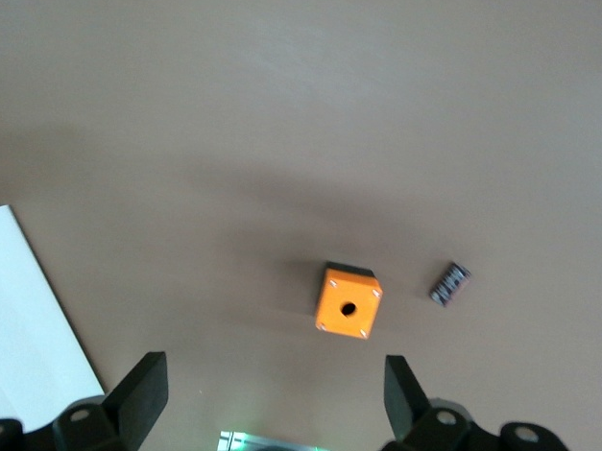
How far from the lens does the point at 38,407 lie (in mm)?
507

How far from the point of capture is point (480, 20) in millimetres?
449

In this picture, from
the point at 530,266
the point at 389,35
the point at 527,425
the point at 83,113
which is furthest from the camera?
the point at 530,266

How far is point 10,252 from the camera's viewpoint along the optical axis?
505 millimetres

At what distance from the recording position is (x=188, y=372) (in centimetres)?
60.2

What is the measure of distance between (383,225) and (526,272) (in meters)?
0.231

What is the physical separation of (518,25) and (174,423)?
2.567 feet

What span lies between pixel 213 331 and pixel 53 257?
0.260 m

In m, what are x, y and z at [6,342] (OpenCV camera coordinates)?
(-0.385, 0.153, 0.483)

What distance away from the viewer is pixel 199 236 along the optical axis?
0.533 m

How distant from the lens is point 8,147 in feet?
1.636

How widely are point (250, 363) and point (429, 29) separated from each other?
0.540m

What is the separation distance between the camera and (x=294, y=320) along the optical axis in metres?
0.572

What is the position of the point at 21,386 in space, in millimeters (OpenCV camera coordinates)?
(-372, 215, 492)

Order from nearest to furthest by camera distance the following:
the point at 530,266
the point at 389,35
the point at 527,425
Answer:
the point at 527,425 → the point at 389,35 → the point at 530,266

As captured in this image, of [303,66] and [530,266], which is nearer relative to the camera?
[303,66]

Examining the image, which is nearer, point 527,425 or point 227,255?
point 527,425

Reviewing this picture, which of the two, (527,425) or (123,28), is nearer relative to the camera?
(527,425)

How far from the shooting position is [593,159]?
497 mm

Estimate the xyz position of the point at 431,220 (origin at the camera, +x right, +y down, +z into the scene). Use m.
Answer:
(0.184, -0.007, 0.523)

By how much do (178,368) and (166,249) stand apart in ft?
0.679

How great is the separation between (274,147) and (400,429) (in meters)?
0.413

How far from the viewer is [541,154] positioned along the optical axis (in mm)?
495
